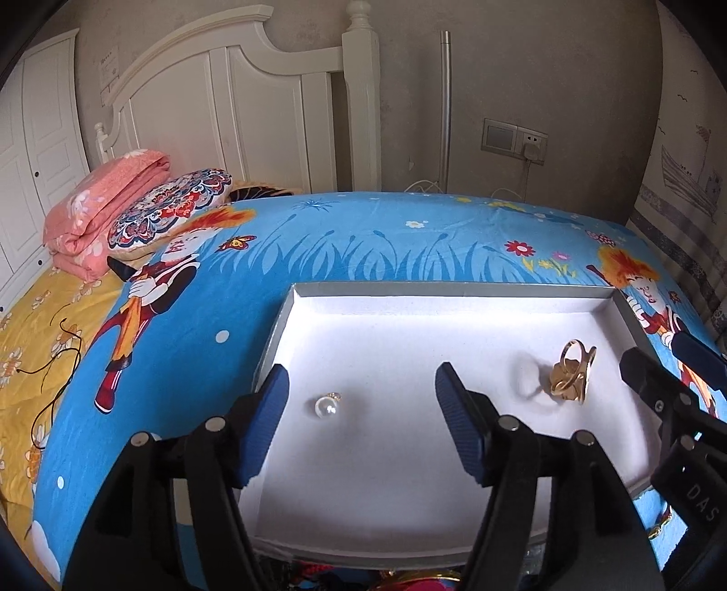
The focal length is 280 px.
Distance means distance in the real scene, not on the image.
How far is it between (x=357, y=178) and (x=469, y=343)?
0.62 metres

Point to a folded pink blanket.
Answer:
[100, 209]

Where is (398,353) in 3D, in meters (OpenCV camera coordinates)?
(0.024, 0.036, 0.184)

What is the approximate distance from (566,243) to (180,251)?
502mm

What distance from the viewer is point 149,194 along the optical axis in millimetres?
580

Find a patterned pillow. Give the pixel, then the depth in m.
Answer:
(173, 214), 0.474 m

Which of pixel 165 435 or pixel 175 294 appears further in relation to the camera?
pixel 175 294

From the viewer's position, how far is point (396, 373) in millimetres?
174

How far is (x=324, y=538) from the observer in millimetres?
103

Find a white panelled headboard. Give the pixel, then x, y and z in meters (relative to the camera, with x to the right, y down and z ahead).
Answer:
(227,100), at (-0.410, -0.604, 0.622)

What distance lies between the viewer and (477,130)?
0.57 metres

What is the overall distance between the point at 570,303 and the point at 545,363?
67mm

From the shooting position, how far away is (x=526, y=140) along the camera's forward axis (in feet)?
1.75

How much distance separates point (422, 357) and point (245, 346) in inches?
5.16

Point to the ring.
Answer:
(570, 380)

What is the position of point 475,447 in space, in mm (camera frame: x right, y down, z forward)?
(33, 44, 70)

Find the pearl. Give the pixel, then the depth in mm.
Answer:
(326, 406), 159 mm

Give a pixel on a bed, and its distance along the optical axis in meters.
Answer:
[364, 237], 0.303 meters

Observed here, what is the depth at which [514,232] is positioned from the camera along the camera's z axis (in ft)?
1.02

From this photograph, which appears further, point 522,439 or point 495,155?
point 495,155

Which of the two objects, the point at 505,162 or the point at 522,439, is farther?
the point at 505,162

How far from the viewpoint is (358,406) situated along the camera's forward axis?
0.16 metres

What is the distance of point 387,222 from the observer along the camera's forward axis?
1.063ft
